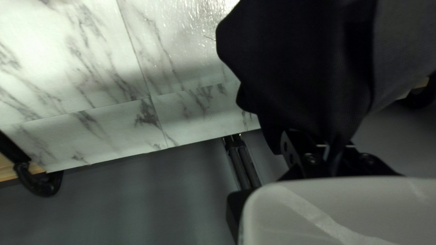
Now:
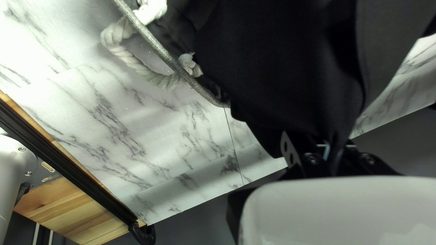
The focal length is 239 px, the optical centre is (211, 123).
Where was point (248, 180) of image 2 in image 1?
[174, 143]
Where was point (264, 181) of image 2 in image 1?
[194, 148]
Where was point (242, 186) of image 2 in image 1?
[166, 149]
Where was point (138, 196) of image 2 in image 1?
[24, 128]
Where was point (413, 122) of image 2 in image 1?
[376, 114]
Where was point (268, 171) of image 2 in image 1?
[199, 136]
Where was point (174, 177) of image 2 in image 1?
[70, 113]
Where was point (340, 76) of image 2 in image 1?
moved
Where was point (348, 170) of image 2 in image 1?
on the gripper
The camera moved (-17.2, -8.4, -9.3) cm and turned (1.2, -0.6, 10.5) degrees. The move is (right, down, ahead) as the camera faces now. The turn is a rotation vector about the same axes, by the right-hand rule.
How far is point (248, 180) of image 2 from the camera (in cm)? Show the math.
Same point in image 1: (174, 143)
Lens distortion: small
Without the rotation = (174, 143) rotated by (-1.2, 0.6, -10.5) degrees = (181, 154)
Parallax in x = 181 - 248 = -67 px
Pixels from centre = 181 - 211 = -30 px
Depth = (focal length * move right - pixels from centre * move ahead) / parallax = (239 * (-17.2) - (-30) * (-9.3)) / (-67) = (-4110.8 - 279) / (-67) = -4389.8 / (-67) = 65.5 cm
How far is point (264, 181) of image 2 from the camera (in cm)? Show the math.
Same point in image 1: (194, 148)
Lens distortion: small
Without the rotation = (194, 148) rotated by (-1.2, 0.6, -10.5) degrees = (202, 155)
Parallax in x = 202 - 264 = -62 px
Pixels from centre = 202 - 211 = -9 px
Depth = (focal length * move right - pixels from centre * move ahead) / parallax = (239 * (-17.2) - (-9) * (-9.3)) / (-62) = (-4110.8 - 83.7) / (-62) = -4194.5 / (-62) = 67.7 cm
